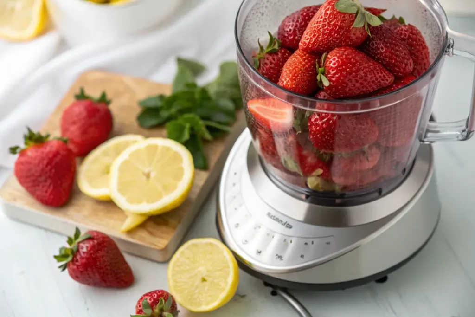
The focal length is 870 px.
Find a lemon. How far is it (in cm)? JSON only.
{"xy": [151, 177], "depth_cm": 65.0}
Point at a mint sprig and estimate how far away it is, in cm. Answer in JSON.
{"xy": [195, 107], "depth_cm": 72.0}
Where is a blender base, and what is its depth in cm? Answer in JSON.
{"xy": [323, 243], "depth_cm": 57.4}
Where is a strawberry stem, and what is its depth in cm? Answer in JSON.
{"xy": [32, 140], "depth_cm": 67.4}
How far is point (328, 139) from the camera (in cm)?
53.7
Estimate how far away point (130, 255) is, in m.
0.653
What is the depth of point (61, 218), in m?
0.657
